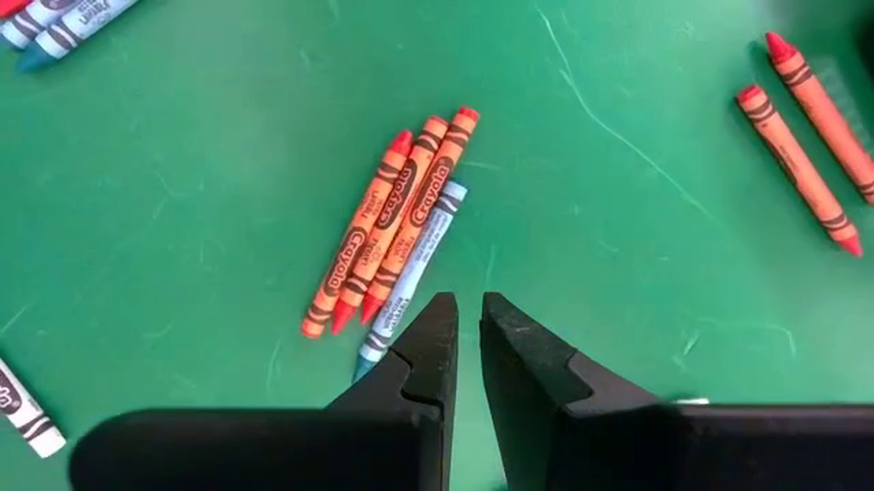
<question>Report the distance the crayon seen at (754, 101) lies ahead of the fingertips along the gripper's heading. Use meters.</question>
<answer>roughly 0.09 metres</answer>
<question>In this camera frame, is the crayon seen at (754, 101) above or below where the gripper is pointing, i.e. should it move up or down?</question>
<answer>up</answer>
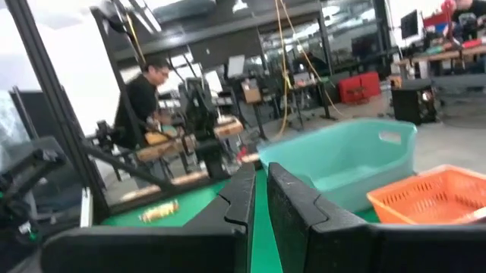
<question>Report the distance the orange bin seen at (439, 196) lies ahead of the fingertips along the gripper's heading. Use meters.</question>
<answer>roughly 0.24 metres</answer>
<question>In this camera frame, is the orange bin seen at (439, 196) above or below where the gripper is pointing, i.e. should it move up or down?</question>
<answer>down</answer>
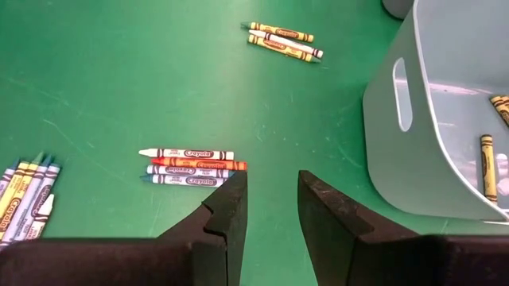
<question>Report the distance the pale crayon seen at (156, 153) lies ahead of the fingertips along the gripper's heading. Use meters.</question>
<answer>roughly 0.14 metres</answer>
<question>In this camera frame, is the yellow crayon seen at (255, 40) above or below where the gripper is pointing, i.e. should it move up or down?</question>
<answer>up</answer>
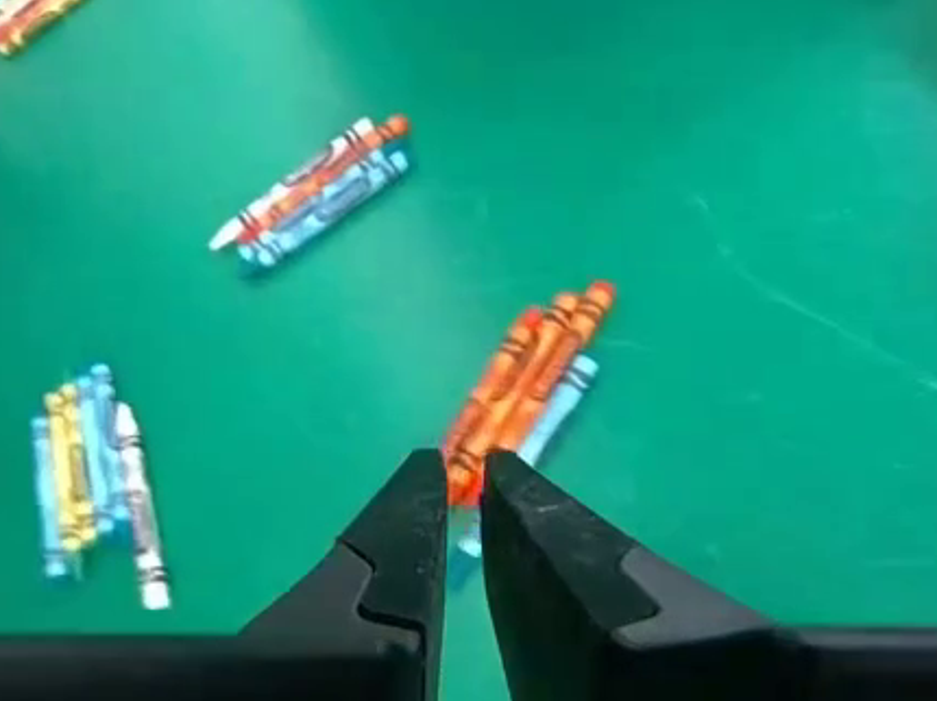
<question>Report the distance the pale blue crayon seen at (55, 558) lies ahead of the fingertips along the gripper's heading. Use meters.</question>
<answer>roughly 0.16 metres</answer>
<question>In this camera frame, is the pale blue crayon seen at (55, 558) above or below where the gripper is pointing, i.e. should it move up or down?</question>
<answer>down</answer>
